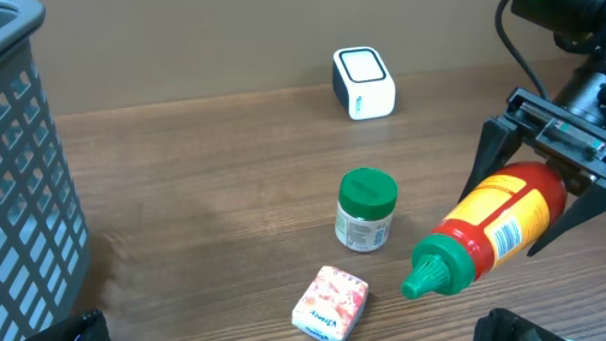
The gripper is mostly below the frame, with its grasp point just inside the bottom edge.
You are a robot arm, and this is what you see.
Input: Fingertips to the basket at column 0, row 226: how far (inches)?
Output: 11.1
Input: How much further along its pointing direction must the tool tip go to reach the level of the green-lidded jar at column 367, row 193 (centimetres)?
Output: 32.2
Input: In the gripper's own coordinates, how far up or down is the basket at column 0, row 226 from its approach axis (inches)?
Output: 2.9 down
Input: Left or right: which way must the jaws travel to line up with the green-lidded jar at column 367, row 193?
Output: right
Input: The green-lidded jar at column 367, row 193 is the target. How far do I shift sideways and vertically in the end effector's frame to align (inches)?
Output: 3.0 to the right; 4.9 down
